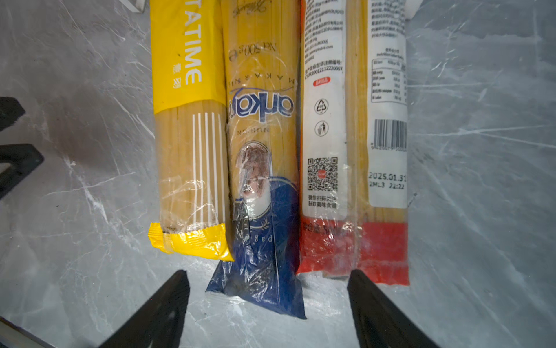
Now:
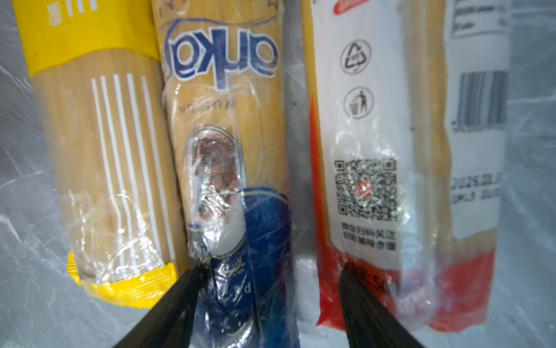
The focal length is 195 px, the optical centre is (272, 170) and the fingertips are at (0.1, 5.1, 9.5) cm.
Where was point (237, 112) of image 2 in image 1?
[270, 134]
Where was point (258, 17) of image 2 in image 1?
[283, 87]
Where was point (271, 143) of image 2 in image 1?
[287, 152]
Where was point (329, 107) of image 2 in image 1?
[308, 130]
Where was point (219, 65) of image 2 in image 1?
[262, 110]
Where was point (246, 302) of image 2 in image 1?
[268, 248]
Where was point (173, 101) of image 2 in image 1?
[234, 128]
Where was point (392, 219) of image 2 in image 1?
[335, 190]
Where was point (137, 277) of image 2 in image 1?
[202, 230]
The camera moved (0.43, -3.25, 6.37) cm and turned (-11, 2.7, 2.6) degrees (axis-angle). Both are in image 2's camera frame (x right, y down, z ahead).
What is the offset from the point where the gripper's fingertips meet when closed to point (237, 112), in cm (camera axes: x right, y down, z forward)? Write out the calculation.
In image 1: (270, 134)
Lens distortion: small
Without the rotation = (270, 134) rotated by (11, -2.7, -2.6) degrees = (258, 94)
Parallax in x = 258 − 237 = 21 px
Pixels from centre = 258 − 272 = -14 px
Depth = (focal length × move right − pixels from centre × move ahead) ÷ parallax = (195 × 0.43 − (-14) × 6.37) ÷ 21 = (83.85 − (-89.18)) ÷ 21 = 173.03 ÷ 21 = 8.2 cm
Right of the camera ≈ -1.5 cm
Down from the camera ≈ -2.3 cm
Offset = (right, down, depth) − fingertips = (-1.5, -2.3, 8.2) − (0.1, 5.1, 9.5) = (-1.6, -7.4, -1.3) cm
Would closing now pinch that exact spot? no
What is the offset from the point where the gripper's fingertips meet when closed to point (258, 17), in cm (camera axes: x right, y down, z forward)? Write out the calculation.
In image 1: (283, 87)
Lens distortion: small, but non-square pixels can throw off triangulation
Estimated depth ≈ 8.6 cm
Right of the camera ≈ -0.6 cm
Down from the camera ≈ -6.2 cm
Offset = (right, down, depth) − fingertips = (-0.6, -6.2, 8.6) − (0.1, 5.1, 9.5) = (-0.7, -11.3, -0.9) cm
Would closing now pinch that exact spot? no
